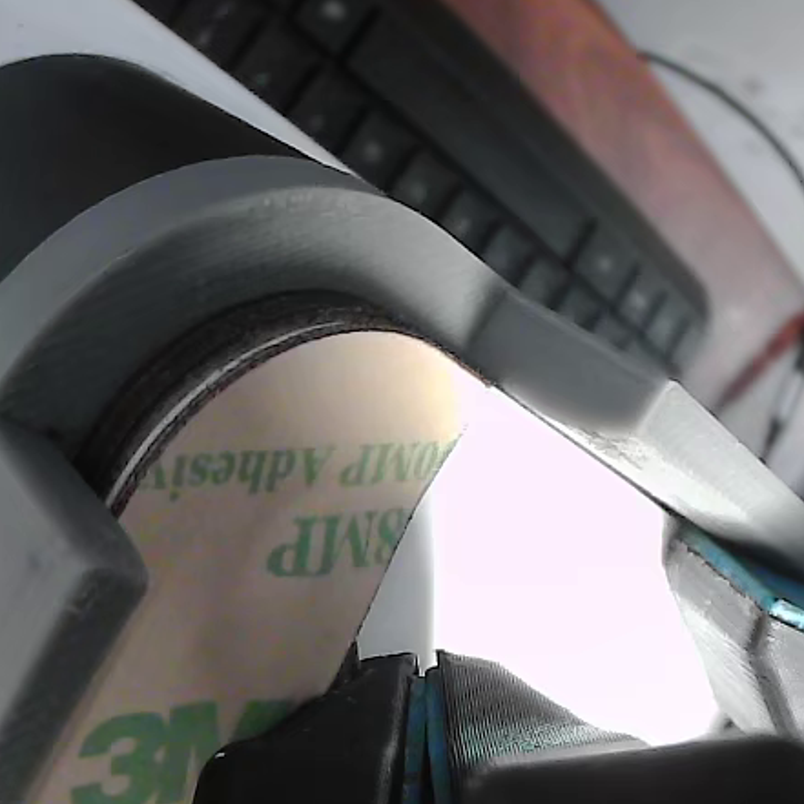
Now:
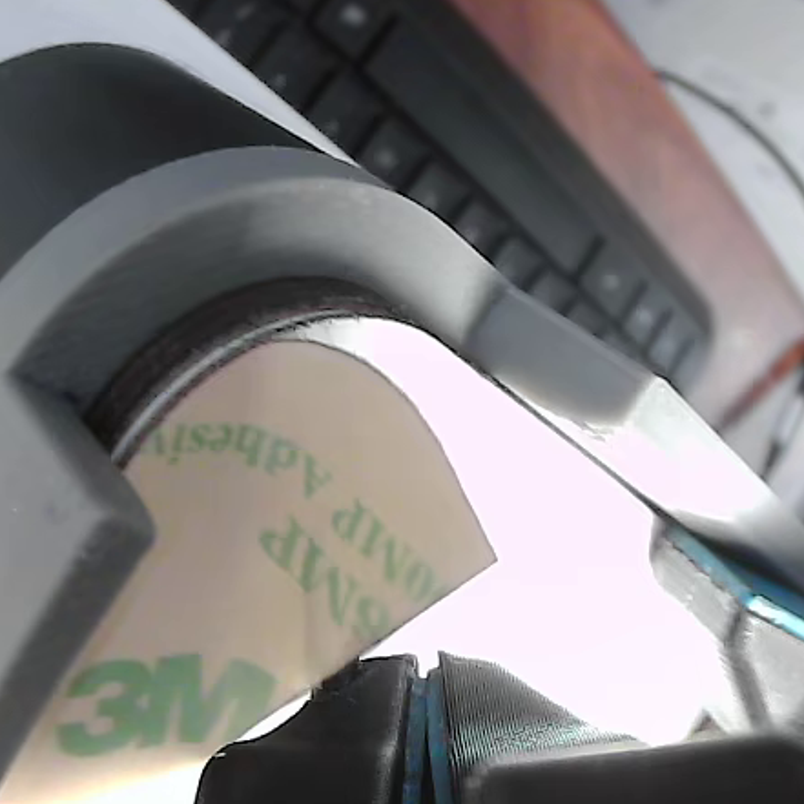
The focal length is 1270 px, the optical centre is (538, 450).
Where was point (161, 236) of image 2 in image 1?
[141, 258]
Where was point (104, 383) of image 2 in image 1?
[89, 416]
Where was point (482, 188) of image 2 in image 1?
[471, 178]
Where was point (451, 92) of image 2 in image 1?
[435, 82]
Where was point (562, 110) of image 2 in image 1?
[548, 95]
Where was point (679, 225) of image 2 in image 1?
[670, 205]
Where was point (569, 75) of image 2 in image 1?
[554, 60]
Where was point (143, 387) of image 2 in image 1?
[130, 419]
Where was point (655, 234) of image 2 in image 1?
[647, 216]
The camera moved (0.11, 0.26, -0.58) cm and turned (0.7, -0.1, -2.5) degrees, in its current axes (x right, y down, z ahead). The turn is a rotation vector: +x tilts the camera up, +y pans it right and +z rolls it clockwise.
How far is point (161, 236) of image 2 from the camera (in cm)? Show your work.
Same point in image 1: (141, 258)
Lens distortion: too large to triangulate
Estimated depth ~ 9.5 cm
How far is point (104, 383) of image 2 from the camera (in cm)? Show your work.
Same point in image 1: (89, 416)
Lens distortion: too large to triangulate
Estimated depth ~ 9.8 cm
